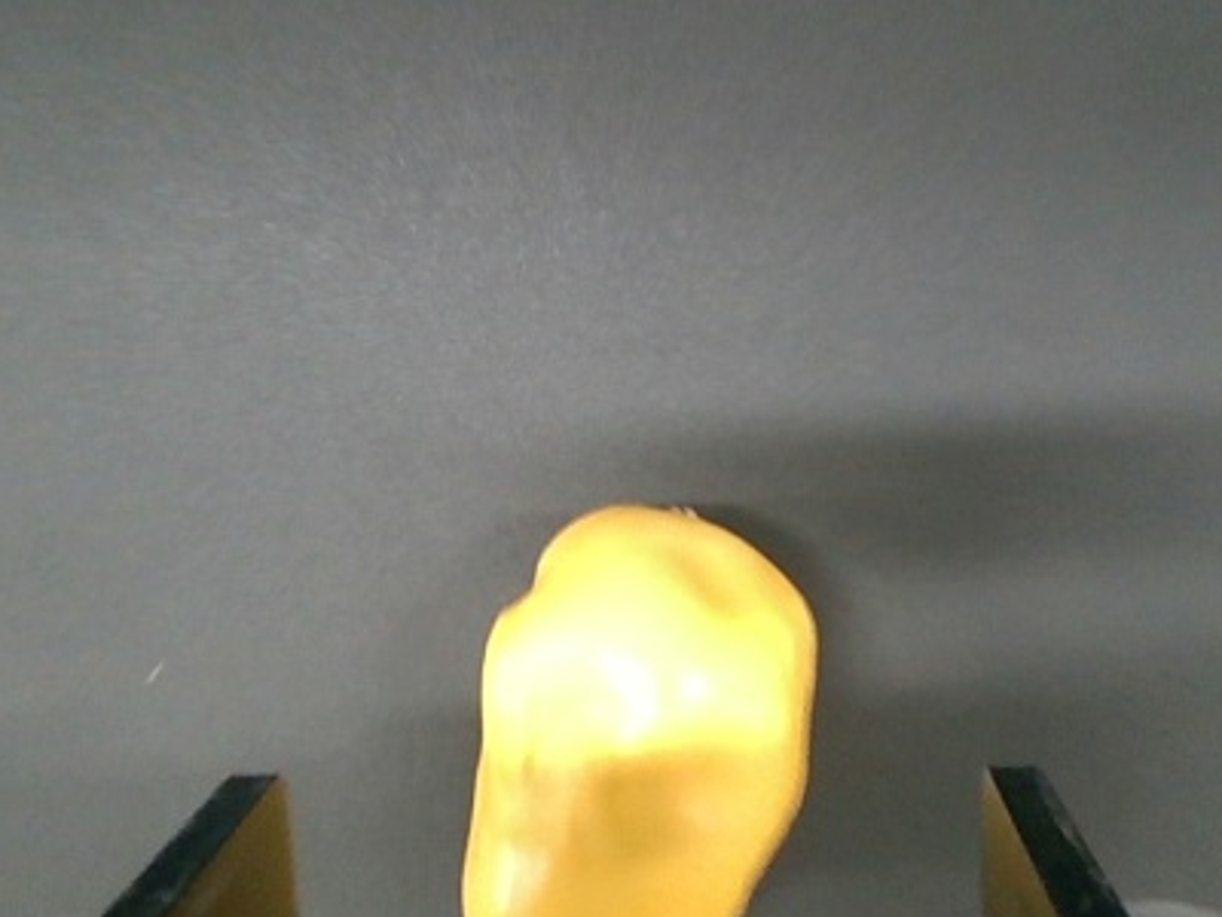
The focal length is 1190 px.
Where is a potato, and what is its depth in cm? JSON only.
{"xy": [636, 753], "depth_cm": 19.9}
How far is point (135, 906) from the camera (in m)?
0.118
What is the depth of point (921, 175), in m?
0.243
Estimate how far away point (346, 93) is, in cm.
24.0
